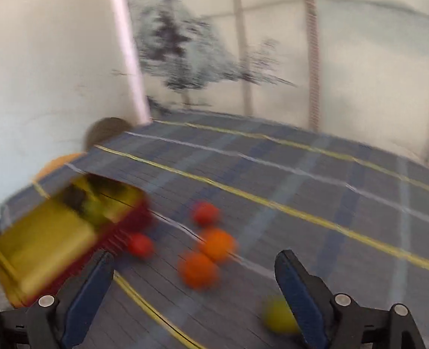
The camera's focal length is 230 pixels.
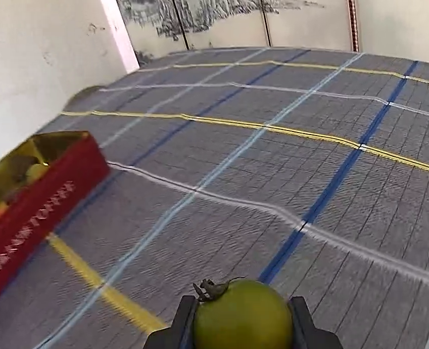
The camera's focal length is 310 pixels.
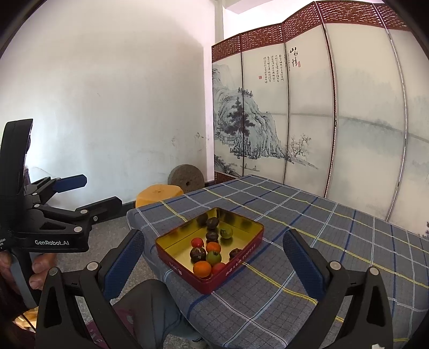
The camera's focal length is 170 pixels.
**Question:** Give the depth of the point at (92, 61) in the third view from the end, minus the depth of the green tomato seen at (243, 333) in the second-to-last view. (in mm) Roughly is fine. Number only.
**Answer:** 1366

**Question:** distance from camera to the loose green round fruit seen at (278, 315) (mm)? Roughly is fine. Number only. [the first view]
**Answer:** 165

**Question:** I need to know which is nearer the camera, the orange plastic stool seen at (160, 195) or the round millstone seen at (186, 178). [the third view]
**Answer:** orange plastic stool

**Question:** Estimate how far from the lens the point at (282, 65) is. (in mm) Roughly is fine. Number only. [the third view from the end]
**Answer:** 900

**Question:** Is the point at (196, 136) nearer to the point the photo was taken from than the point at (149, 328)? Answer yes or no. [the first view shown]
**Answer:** no

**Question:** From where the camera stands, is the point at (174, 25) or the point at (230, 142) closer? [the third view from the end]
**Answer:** point at (230, 142)

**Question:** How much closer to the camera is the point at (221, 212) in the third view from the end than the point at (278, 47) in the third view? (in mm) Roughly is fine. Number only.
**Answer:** 673

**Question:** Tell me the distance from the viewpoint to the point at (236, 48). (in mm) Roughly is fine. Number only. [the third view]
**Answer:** 1316

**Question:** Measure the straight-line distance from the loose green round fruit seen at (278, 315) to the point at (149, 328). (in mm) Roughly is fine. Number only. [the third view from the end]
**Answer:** 123

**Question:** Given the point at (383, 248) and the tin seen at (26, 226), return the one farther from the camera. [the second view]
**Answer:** tin seen at (26, 226)

